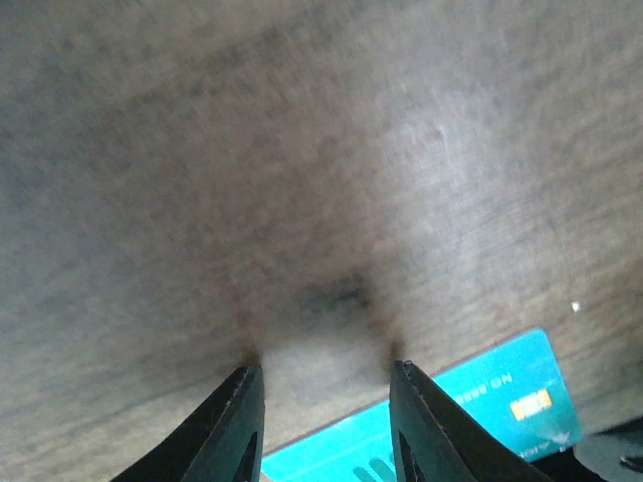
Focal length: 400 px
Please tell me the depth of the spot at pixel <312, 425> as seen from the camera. Looks like 0.105 metres.
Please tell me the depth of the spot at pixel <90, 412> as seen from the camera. Looks like 0.095 metres.
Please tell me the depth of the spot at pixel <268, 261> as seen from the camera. Looks like 0.080 metres.
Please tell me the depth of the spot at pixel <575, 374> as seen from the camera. Looks like 0.107 metres.
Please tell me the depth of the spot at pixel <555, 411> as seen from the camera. Looks like 0.114 metres.
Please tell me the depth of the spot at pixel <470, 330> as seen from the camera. Looks like 0.095 metres.
